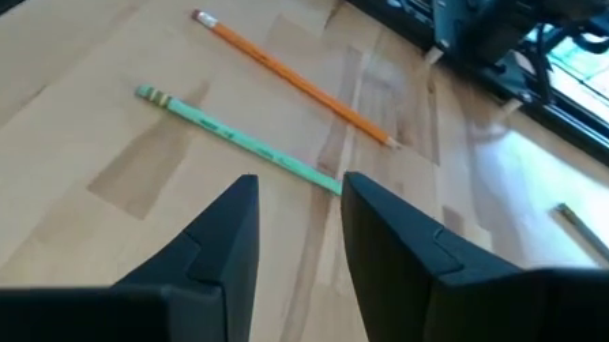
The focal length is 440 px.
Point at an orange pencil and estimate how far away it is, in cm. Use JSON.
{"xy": [354, 119], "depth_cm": 33.9}
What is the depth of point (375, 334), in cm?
8.1
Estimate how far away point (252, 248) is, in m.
0.084
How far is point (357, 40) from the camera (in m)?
0.432
